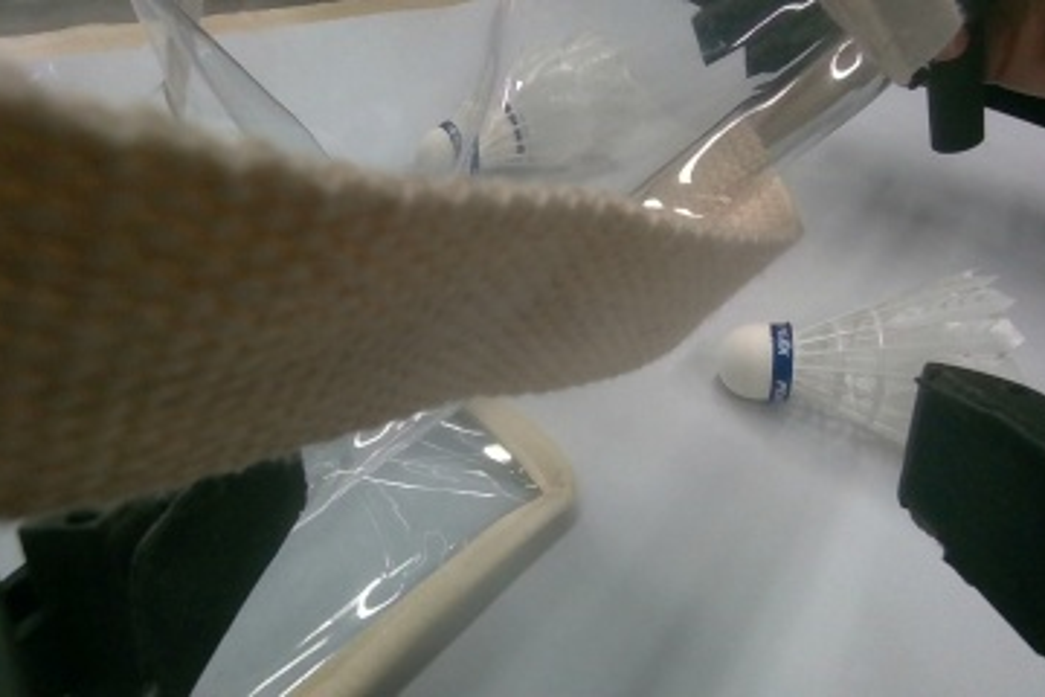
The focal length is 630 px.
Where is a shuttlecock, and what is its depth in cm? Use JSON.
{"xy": [843, 364], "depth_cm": 19.3}
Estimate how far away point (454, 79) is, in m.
0.412
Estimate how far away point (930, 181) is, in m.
0.385
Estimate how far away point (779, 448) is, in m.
0.206
